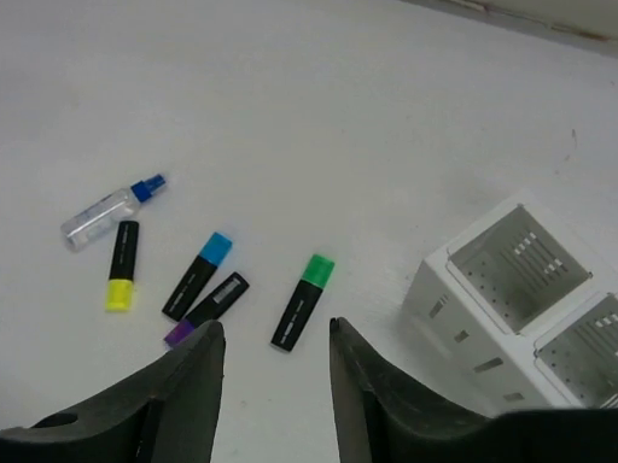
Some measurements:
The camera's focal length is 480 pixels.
[request] Does the blue marker near (216, 248) appear somewhere other than left of the photo's centre? Return JSON.
[reply] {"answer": "no"}
[request] Relative to the blue marker near (216, 248), which way, left or right in the camera view, is the gripper's sideways misalignment? Return JSON.
[reply] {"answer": "right"}
